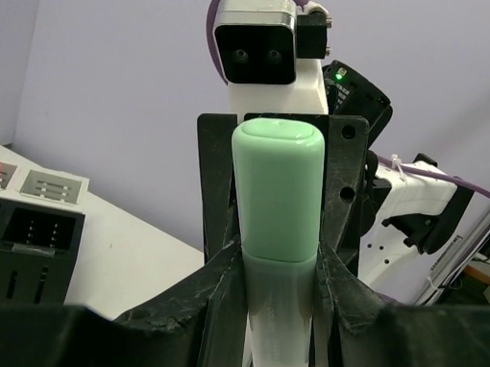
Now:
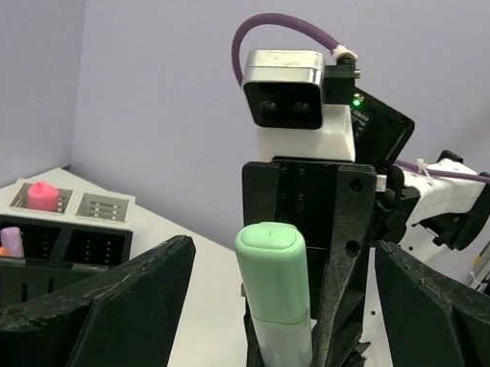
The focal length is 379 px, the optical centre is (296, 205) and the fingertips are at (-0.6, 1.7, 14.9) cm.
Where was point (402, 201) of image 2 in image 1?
[373, 189]
